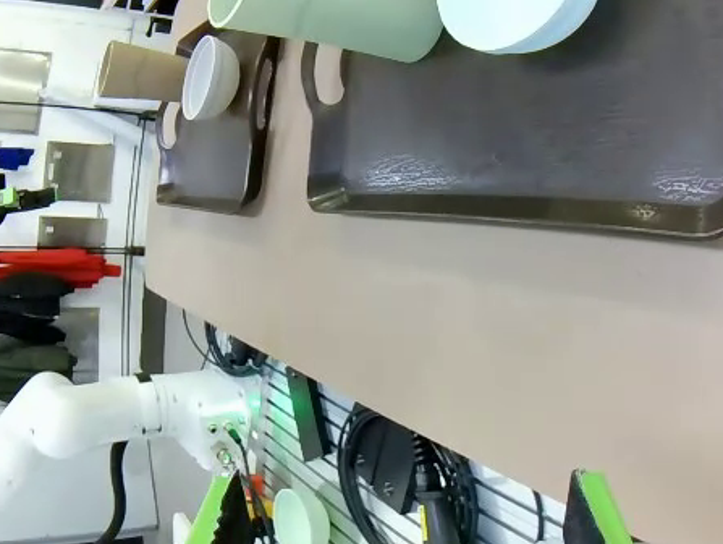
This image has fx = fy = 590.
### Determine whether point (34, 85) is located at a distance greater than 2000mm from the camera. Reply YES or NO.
YES

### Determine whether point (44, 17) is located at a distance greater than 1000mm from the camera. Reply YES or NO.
YES

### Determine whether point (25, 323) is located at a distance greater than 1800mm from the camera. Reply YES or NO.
YES

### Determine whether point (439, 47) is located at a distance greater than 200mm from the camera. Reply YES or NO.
YES

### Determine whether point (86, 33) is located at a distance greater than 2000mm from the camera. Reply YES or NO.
YES

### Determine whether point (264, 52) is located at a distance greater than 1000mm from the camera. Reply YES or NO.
NO

